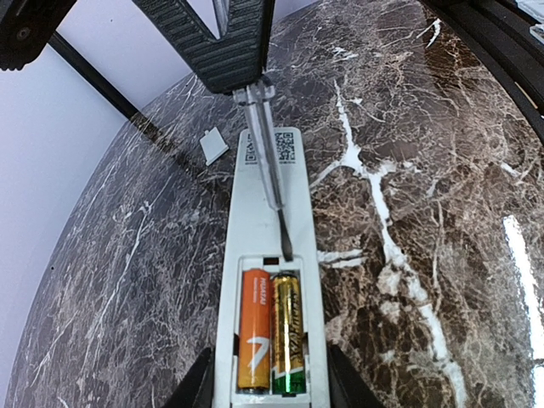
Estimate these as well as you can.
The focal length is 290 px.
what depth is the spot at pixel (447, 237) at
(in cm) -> ~11 cm.
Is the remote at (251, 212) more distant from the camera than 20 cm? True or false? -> False.
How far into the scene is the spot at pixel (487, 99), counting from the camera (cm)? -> ~13 cm.
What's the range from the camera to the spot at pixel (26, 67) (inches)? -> ~20 in.
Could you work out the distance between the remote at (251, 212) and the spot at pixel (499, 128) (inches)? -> ~6 in.
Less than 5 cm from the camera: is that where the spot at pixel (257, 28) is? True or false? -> False.
